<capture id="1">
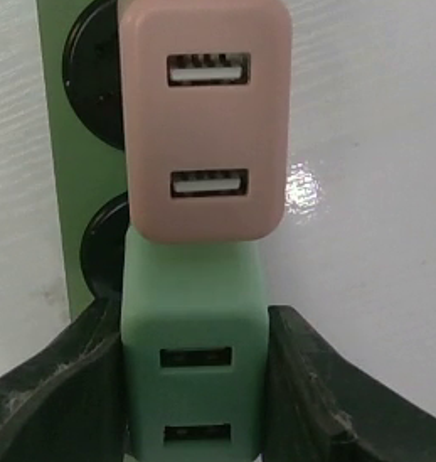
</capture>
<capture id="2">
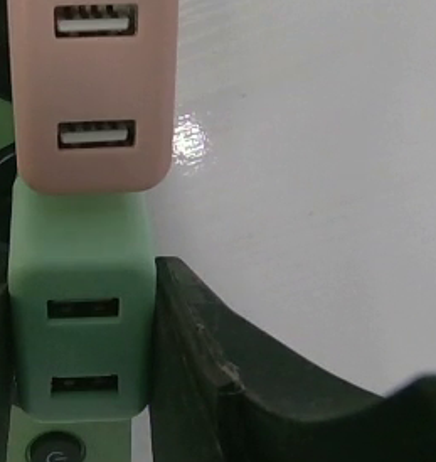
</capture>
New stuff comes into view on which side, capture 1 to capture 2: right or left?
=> right
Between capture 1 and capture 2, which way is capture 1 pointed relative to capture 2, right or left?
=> left
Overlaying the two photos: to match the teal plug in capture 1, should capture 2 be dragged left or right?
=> right
